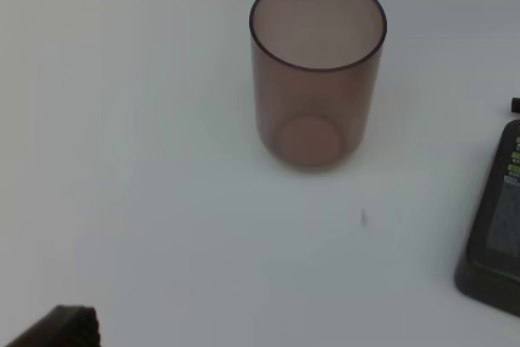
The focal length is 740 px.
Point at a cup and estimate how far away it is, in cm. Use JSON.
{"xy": [317, 28], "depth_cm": 41.3}
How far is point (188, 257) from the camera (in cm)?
40.3
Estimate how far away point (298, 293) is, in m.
0.394
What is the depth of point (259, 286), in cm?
39.5
